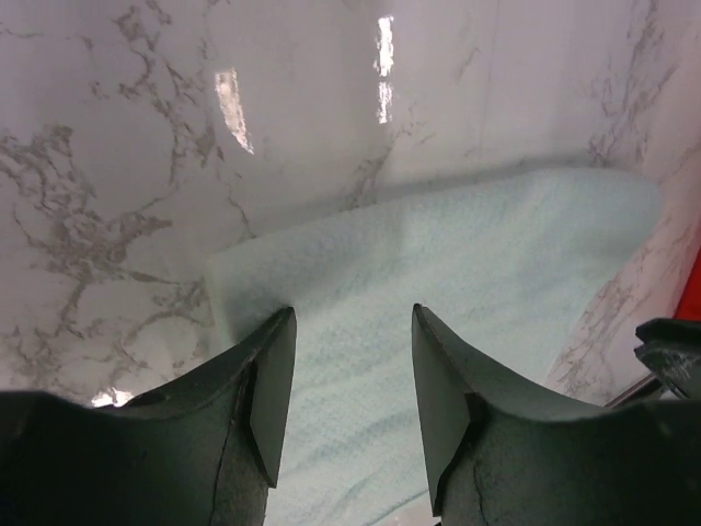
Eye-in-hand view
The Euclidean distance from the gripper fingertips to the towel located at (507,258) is 106 millimetres.
